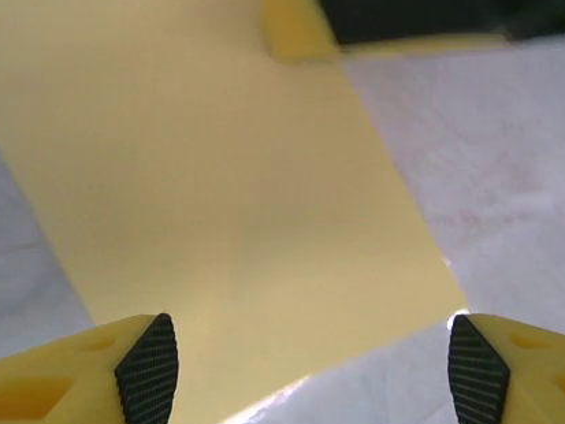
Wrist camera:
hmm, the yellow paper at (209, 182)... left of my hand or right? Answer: Left.
